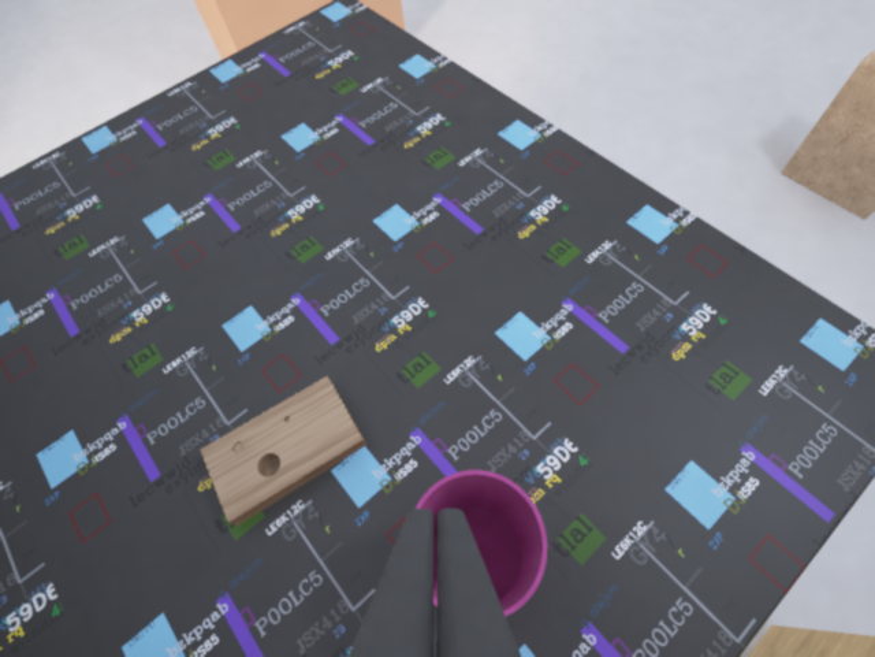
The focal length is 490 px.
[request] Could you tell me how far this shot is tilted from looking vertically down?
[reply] 29°
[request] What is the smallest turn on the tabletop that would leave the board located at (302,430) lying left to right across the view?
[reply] 32°
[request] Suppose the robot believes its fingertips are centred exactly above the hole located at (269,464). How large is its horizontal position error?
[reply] 0.137 m
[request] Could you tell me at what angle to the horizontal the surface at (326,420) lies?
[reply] 0°
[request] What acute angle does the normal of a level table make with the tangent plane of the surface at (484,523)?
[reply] 90°
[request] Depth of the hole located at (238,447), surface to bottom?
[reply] 0.003 m
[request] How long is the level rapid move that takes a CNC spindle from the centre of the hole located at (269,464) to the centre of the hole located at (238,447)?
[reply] 0.026 m
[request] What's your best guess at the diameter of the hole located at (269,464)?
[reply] 0.015 m
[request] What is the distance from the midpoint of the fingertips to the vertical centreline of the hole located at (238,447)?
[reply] 0.163 m
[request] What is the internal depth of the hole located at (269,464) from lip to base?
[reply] 0.013 m
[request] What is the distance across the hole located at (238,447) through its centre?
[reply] 0.008 m
